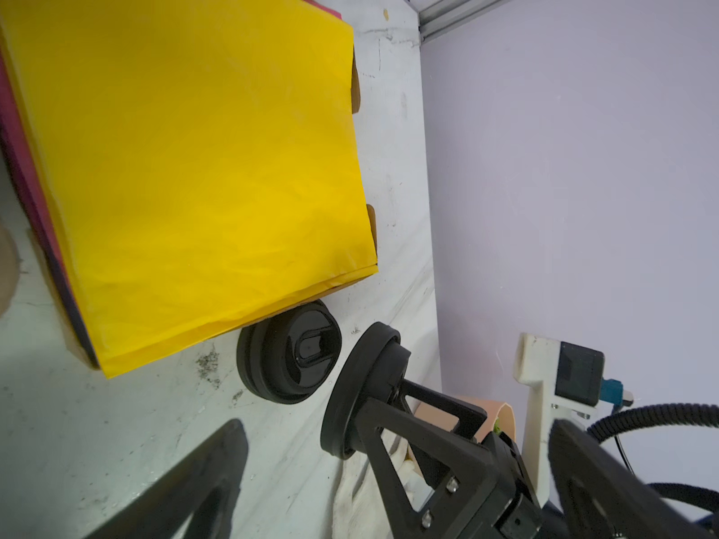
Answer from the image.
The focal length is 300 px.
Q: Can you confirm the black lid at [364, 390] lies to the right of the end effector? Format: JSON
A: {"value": false}
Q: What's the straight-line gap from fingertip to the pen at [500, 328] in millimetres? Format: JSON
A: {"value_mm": null}
